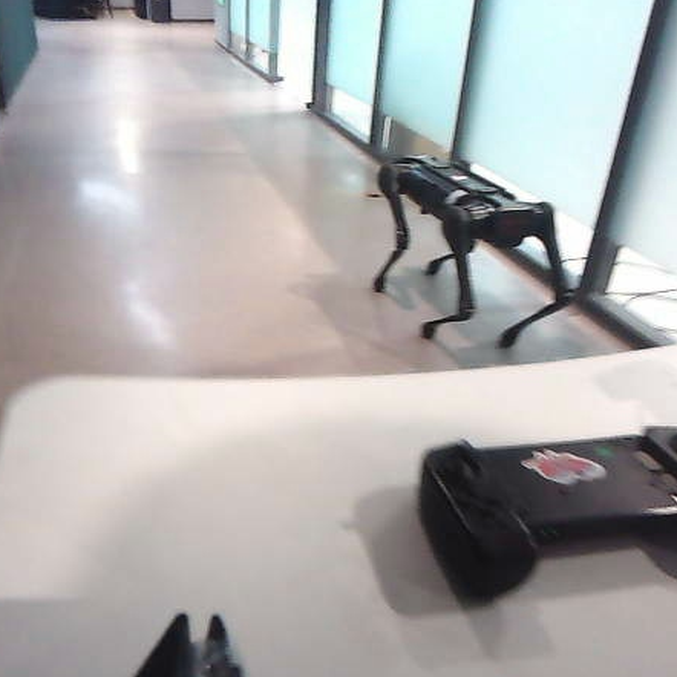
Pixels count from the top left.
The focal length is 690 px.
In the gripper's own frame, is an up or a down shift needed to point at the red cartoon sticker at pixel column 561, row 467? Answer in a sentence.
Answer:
For pointing at the red cartoon sticker at pixel column 561, row 467, the required vertical shift in the gripper's own frame is down.
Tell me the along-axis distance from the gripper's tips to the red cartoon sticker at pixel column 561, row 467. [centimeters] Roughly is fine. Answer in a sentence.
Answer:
Along the gripper's pointing direction, the red cartoon sticker at pixel column 561, row 467 lies ahead of the fingertips by 31 centimeters.
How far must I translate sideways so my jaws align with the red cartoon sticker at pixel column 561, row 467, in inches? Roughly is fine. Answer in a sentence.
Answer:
The lateral offset of the red cartoon sticker at pixel column 561, row 467 from the gripper fingertips is 8 inches right.
